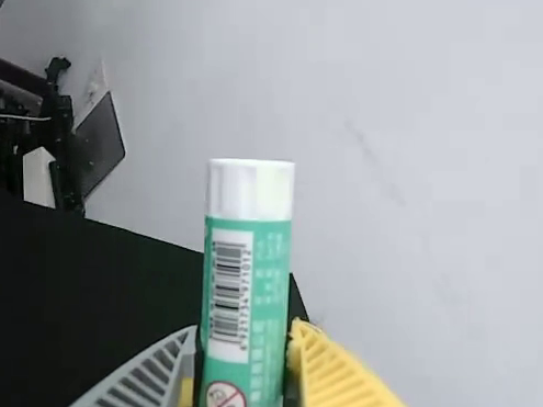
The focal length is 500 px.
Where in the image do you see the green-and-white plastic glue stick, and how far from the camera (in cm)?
(248, 301), 14.2 cm

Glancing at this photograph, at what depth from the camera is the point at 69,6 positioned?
1.322 metres

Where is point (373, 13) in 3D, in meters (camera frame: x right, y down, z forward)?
(0.162, -0.302, 0.802)

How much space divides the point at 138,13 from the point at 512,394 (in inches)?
42.65

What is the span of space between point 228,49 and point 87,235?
56.0 centimetres

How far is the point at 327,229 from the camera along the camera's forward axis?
0.788 m

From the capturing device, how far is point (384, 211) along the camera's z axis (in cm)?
73.3

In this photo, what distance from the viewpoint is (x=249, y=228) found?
0.141 m

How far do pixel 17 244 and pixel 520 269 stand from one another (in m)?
0.560

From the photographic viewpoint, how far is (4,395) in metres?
0.400

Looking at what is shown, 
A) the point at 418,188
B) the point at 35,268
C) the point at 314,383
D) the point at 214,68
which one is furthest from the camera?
the point at 214,68

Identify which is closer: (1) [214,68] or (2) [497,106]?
(2) [497,106]

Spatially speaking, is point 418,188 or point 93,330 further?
point 418,188

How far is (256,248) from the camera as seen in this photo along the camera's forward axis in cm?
14.1

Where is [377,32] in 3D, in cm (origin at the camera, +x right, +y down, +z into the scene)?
(16.7, -26.9, 79.2)

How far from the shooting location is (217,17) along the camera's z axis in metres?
1.028

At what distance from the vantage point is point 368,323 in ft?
2.359

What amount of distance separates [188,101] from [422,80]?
0.500m
